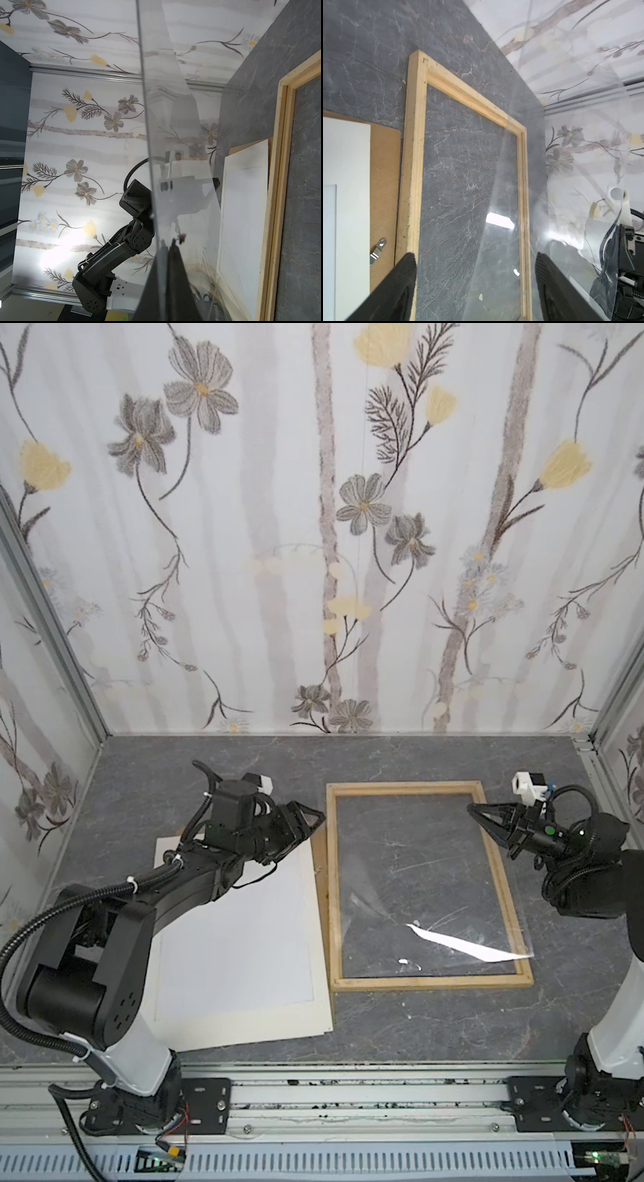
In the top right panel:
is the metal clip at (378,250) more right than the gripper fingers
A: Yes B: No
B

What advance is still needed to bring the fingertips level with the metal clip at (378,250)?
A: 2.5 centimetres B: 3.7 centimetres C: 1.6 centimetres D: 5.5 centimetres
D

